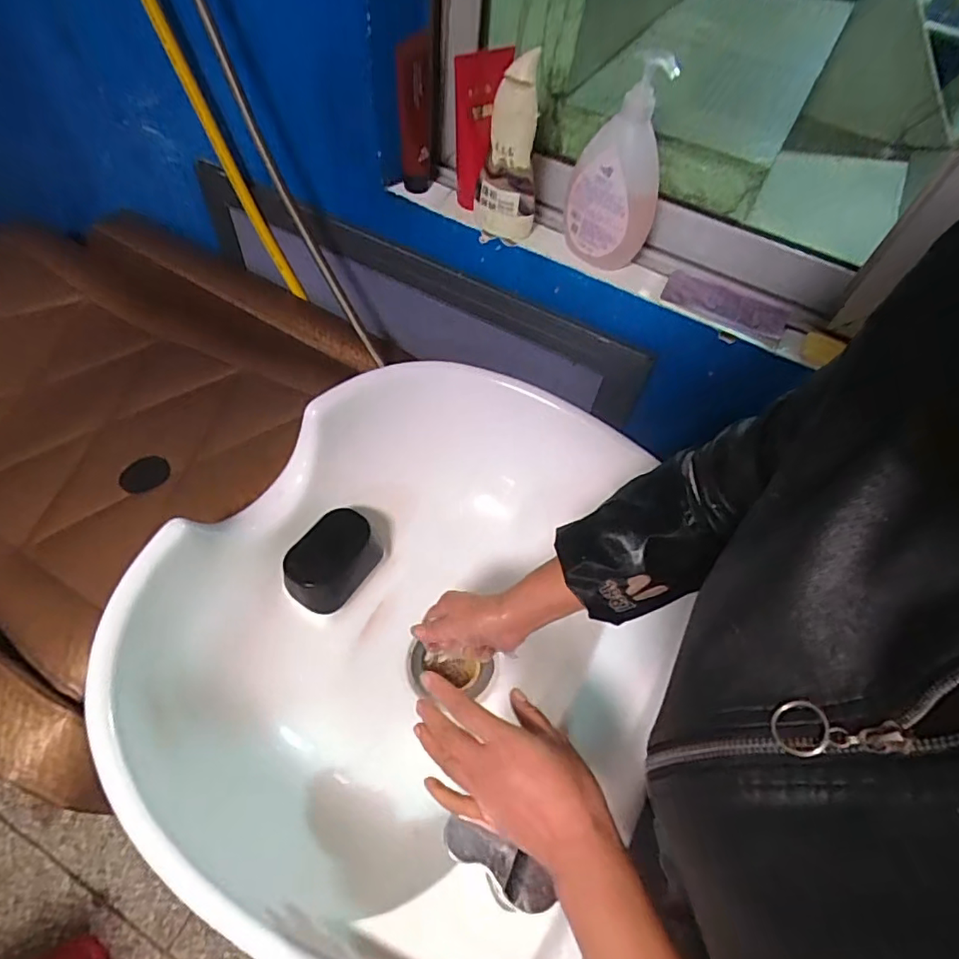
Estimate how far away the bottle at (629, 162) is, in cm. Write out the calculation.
Opposite edges: (646, 54), (609, 270)
True span ≈ 23.3 cm
Span in the image = √((646 − 609)² + (270 − 54)²) = 219 px
Focal length ≈ 550 px
Depth = focal length × true span ÷ span in the image = 550 × 23.3 ÷ 219 = 58.5 cm
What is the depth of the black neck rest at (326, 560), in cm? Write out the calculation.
Opposite edges: (294, 600), (370, 523)
True span ≈ 13.3 cm
Span in the image = √((370 − 294)² + (600 − 523)²) = 108 px
Depth = focal length × true span ÷ span in the image = 550 × 13.3 ÷ 108 = 67.7 cm
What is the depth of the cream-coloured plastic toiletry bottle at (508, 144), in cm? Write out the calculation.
Opposite edges: (519, 56), (512, 244)
True span ≈ 20.8 cm
Span in the image = √((519 − 512)² + (244 − 56)²) = 188 px
Depth = focal length × true span ÷ span in the image = 550 × 20.8 ÷ 188 = 60.9 cm
